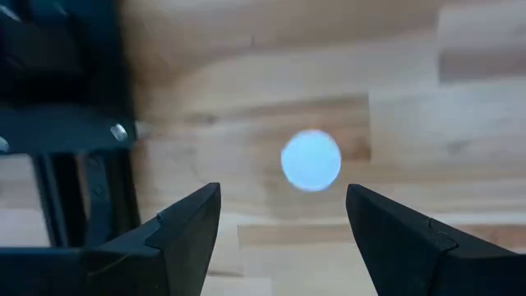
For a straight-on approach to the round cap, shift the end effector 1.1 centimetres to the right and 1.0 centimetres up.
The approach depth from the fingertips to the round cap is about 1.5 centimetres.
